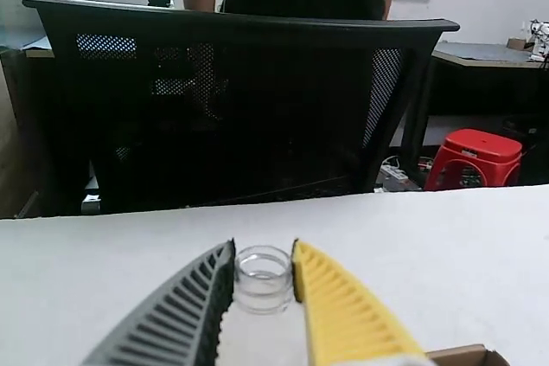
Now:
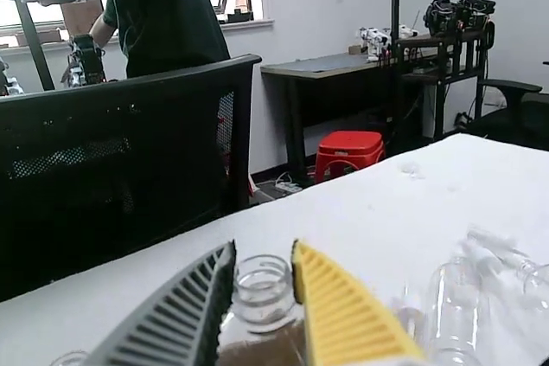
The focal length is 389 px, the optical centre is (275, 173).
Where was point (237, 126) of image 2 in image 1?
[396, 98]
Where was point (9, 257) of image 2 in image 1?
[149, 169]
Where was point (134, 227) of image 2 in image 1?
[262, 175]
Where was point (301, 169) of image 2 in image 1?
[413, 157]
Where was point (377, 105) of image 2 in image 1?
[521, 112]
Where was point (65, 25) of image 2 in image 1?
out of view
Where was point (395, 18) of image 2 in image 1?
out of view
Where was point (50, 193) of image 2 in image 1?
[200, 119]
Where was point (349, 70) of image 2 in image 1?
[506, 64]
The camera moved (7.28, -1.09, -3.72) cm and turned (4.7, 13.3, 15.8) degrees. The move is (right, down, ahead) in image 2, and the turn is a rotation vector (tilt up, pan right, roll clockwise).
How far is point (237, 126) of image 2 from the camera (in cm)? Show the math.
Same point in image 1: (396, 98)
Lens distortion: small
With the camera's turn undone = (396, 98) rotated by (-4.7, -13.3, -15.8) degrees = (283, 116)
Shift in x = 283 - 237 = 46 px
Pixels from centre = 283 - 275 = 8 px
Depth = (focal length · move right - pixels from centre · move ahead) / shift = (389 · 7.28 - 8 · (-3.72)) / 46 = (2831.92 - (-29.76)) / 46 = 2861.68 / 46 = 62.2 cm
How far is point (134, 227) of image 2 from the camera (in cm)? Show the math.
Same point in image 1: (262, 175)
Lens distortion: small
With the camera's turn undone = (262, 175) rotated by (-4.7, -13.3, -15.8) degrees = (176, 224)
Shift in x = 176 - 134 = 42 px
Pixels from centre = 176 - 275 = -99 px
Depth = (focal length · move right - pixels from centre · move ahead) / shift = (389 · 7.28 - (-99) · (-3.72)) / 42 = (2831.92 - 368.28) / 42 = 2463.64 / 42 = 58.7 cm
